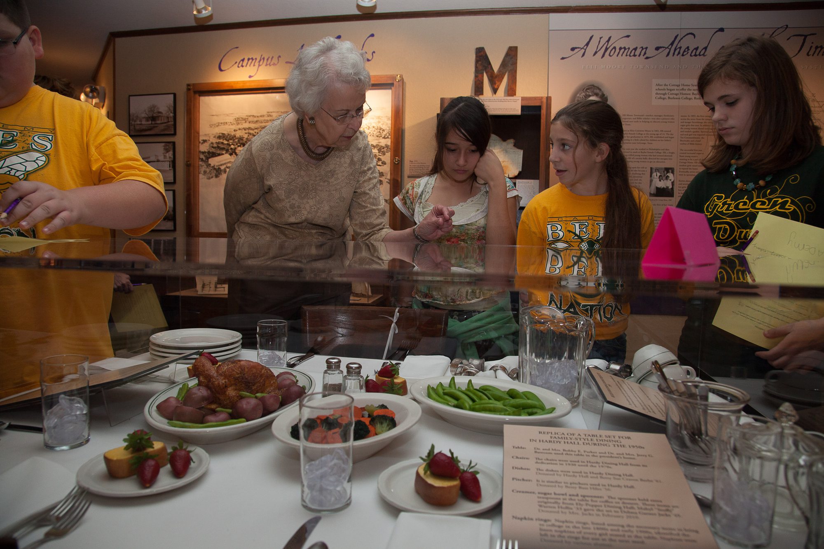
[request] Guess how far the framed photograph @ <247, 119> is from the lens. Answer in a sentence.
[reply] I'd estimate 3.81 m.
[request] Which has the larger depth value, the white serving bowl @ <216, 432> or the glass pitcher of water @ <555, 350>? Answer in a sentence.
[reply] The glass pitcher of water is deeper.
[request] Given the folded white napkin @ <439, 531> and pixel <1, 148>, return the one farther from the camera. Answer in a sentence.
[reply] Pixel <1, 148> is more distant.
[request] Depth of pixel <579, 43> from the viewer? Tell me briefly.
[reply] Depth: 3.41 m.
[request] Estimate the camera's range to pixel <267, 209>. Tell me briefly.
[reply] Depth: 2.06 m.
